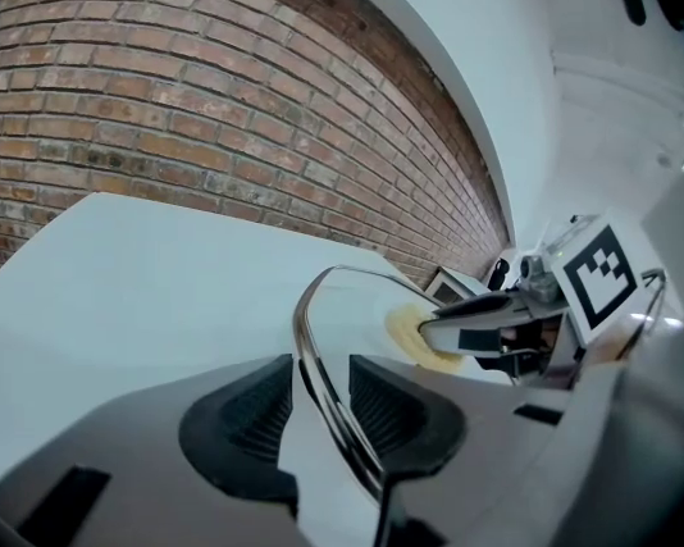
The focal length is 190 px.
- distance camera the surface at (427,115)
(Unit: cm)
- 60 cm.
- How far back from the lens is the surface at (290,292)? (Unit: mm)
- Its depth is about 277 mm.
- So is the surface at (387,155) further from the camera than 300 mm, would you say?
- yep
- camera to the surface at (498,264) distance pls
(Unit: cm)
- 235 cm from the camera.
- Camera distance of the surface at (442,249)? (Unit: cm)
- The depth is 127 cm.
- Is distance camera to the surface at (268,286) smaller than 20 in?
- yep
